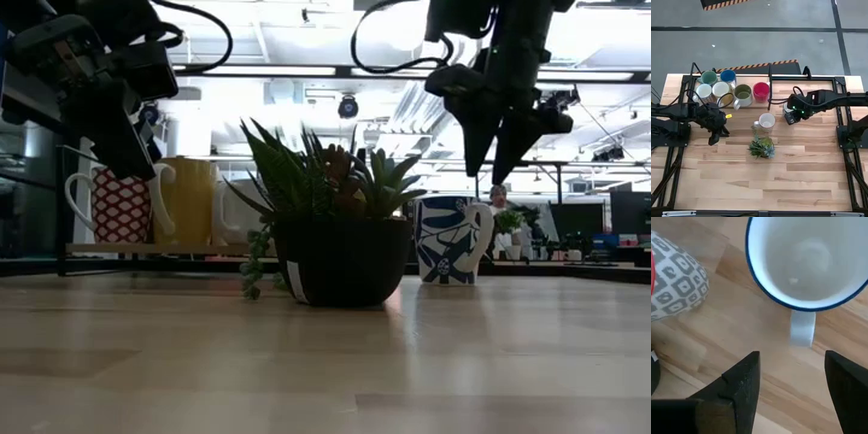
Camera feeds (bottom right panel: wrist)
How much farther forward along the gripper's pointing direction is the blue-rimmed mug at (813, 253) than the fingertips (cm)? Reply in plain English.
Counting only the direction the gripper points, the blue-rimmed mug at (813, 253) is ahead of the jaw tips by 12.1 centimeters.
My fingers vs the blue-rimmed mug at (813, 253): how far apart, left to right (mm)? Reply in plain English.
The sideways correction needed to align the end effector with the blue-rimmed mug at (813, 253) is 29 millimeters right.
